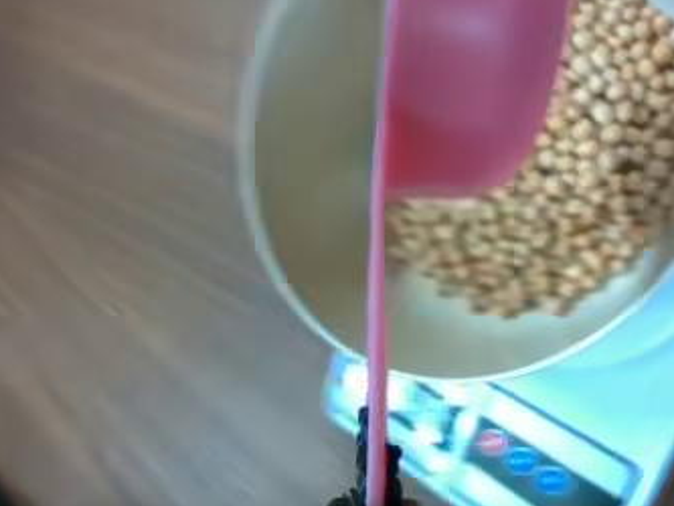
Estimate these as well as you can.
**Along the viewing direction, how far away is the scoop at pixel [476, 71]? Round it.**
I'd say 12 centimeters.

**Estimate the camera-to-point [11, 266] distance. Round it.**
58 centimeters from the camera.

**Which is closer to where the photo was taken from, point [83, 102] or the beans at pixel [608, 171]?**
The beans at pixel [608, 171], I think.

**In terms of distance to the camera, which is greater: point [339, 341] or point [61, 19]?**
Point [61, 19] sits farther back.

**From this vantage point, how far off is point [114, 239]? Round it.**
Around 48 centimeters.

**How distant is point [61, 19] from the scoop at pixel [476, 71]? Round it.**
My estimate is 52 centimeters.

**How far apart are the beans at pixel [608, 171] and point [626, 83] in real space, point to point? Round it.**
Best guess: 3 centimeters.

